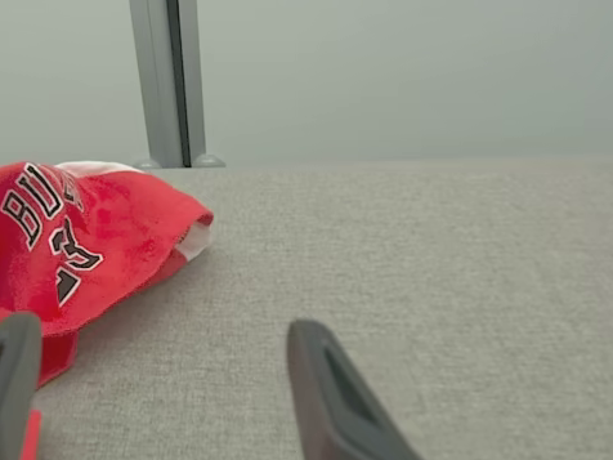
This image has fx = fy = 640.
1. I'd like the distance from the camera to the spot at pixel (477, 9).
64 cm
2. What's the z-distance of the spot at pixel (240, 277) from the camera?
28 cm
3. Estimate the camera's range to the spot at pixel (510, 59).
67 cm
